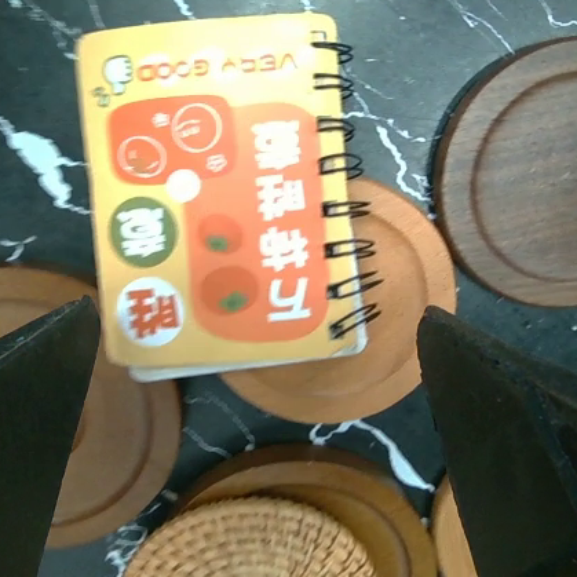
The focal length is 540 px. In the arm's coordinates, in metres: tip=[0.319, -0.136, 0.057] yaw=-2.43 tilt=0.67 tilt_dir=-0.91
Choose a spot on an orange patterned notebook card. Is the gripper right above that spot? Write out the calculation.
Orange patterned notebook card: at (226, 252)
Spot straight below the gripper: (253, 300)
Offset right in the picture ≈ -0.009 m
Offset up in the picture ≈ 0.014 m
Picture right, in the arm's axes = (cos(yaw), sin(yaw)) = (cos(-2.43), sin(-2.43)) = (-0.757, -0.653)
Picture up, in the arm's axes = (-sin(yaw), cos(yaw)) = (0.653, -0.757)
Move = offset right * picture right + offset up * picture up = -0.009 * (-0.757, -0.653) + 0.014 * (0.653, -0.757) = (0.016, -0.005) m
Target = tip + move = (0.319, -0.136) + (0.016, -0.005) = (0.335, -0.141) m
Distance to move = sqrt(0.016^2 + (-0.005)^2) = 0.017 m
Lined up (within 0.02 m)? 0.017 < 0.02, so yes
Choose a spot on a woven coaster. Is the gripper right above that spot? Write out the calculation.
Woven coaster: at (254, 536)
Spot straight below the gripper: (253, 300)
Offset right in the picture ≈ 0.000 m
Offset up in the picture ≈ -0.089 m
Picture right, in the arm's axes = (cos(yaw), sin(yaw)) = (cos(-2.43), sin(-2.43)) = (-0.757, -0.653)
Picture up, in the arm's axes = (-sin(yaw), cos(yaw)) = (0.653, -0.757)
Move = offset right * picture right + offset up * picture up = 0.000 * (-0.757, -0.653) + (-0.089) * (0.653, -0.757) = (-0.058, 0.067) m
Target = tip + move = (0.319, -0.136) + (-0.058, 0.067) = (0.261, -0.069) m
Distance to move = sqrt((-0.058)^2 + 0.067^2) = 0.089 m
Lined up (within 0.02 m)? 0.089 >= 0.02, so no
